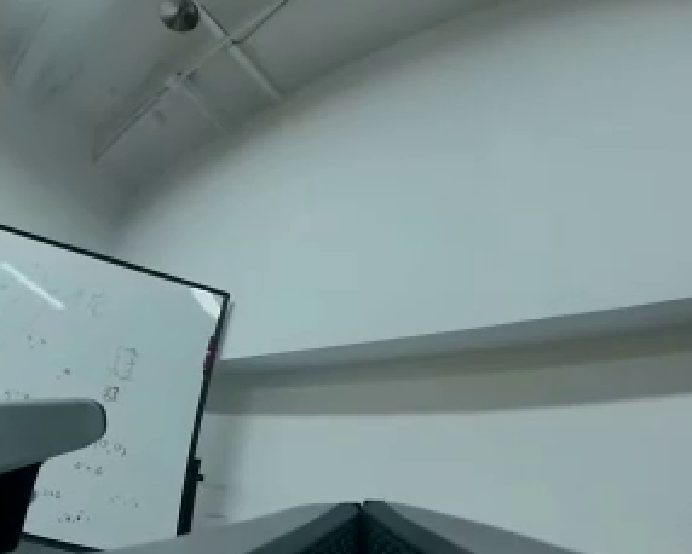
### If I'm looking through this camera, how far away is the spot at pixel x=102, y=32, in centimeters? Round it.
202

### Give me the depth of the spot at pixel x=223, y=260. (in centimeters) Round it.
149

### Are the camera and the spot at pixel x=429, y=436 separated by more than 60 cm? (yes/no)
Yes

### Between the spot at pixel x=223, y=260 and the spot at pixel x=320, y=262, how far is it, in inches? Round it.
22

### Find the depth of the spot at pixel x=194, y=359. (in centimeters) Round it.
113

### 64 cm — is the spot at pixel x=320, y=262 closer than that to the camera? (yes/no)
No

